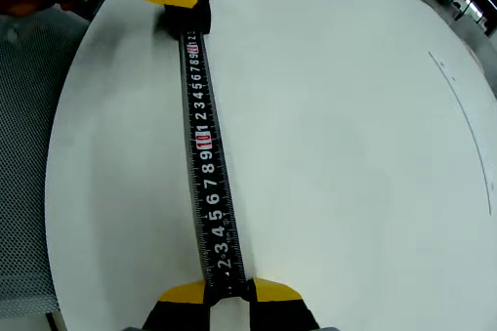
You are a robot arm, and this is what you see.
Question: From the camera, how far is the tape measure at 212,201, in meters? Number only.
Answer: 0.122

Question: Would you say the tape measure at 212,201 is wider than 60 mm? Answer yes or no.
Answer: No.

